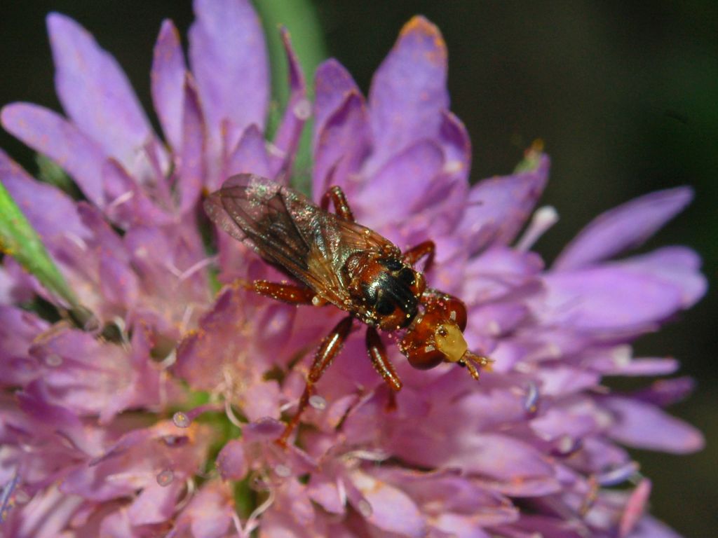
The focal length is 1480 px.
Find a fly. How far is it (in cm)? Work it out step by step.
Location: (345, 277)
Opposite edges: (221, 186), (478, 376)
Span in pixels = √((478 - 221)² + (376 - 186)²) = 320 px
True span ≈ 1.0 cm
Depth = focal length · true span / span in pixels = 1480 · 1.0 / 320 = 4.6 cm
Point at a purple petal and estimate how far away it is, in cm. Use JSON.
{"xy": [96, 92], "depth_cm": 5.2}
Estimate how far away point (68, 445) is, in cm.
4.7
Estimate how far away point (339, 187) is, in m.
0.05
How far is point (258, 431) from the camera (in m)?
0.05
